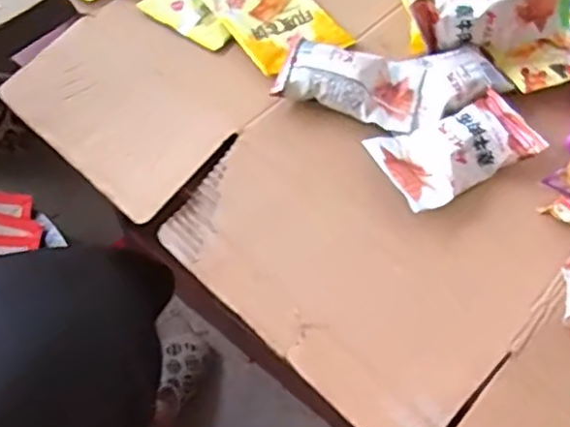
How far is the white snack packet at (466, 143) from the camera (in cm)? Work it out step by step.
Edge pixels: (391, 182), (516, 111)
Physical span: about 12.4 cm
Apparent span = sqrt((516 - 391)^2 + (182 - 111)^2) = 144 px
Focal length: about 630 px
Depth = focal length * physical span / apparent span = 630 * 12.4 / 144 = 54.2 cm
